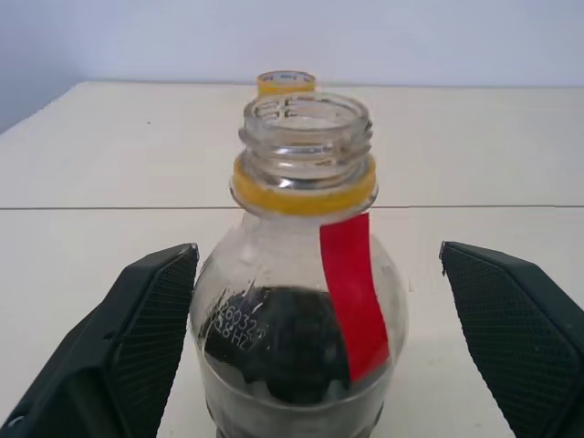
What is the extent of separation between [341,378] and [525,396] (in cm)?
3.8

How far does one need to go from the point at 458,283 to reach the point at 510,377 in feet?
0.09

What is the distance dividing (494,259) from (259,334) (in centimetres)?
5.7

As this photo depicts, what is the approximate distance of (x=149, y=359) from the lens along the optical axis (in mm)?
69

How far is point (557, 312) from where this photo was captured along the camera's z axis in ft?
0.21

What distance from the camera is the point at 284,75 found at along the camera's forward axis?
57.6 centimetres

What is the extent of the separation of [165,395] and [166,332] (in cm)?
1.3

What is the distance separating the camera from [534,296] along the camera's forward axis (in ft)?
0.22

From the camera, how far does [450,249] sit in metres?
0.10

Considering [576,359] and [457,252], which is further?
[457,252]

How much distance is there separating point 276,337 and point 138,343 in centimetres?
3.1

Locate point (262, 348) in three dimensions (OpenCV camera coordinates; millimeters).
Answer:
(-7, 30, 86)

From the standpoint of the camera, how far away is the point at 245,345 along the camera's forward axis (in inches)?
3.45

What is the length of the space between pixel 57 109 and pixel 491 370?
0.64 m

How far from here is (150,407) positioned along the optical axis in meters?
0.07

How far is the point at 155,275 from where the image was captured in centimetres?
7.5

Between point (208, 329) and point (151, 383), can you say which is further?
point (208, 329)

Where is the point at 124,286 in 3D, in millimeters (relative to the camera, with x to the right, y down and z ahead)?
(-33, 13, 71)

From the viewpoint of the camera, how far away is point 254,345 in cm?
8.6

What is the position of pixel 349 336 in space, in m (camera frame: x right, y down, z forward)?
(0.014, 0.027, 0.086)

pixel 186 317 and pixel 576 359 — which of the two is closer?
pixel 576 359
